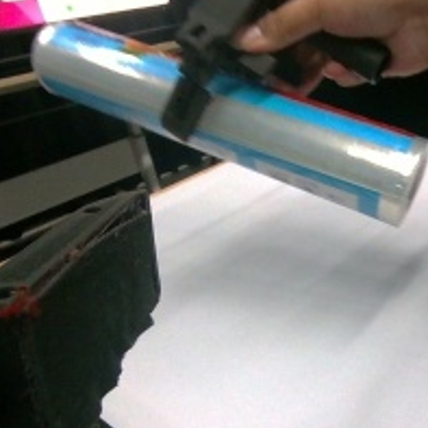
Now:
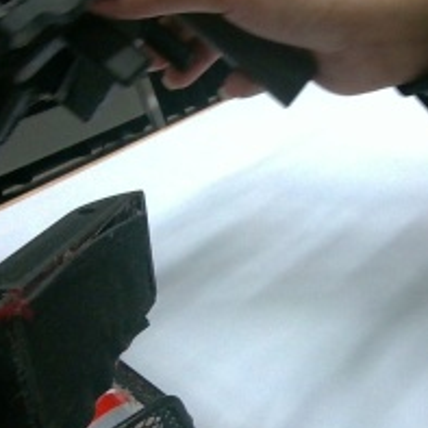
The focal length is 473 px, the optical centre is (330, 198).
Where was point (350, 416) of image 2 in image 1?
out of view
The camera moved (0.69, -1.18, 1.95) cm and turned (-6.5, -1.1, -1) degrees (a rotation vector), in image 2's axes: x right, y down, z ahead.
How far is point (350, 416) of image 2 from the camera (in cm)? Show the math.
Same point in image 1: out of view, so can't triangulate
Depth ≈ 23.3 cm
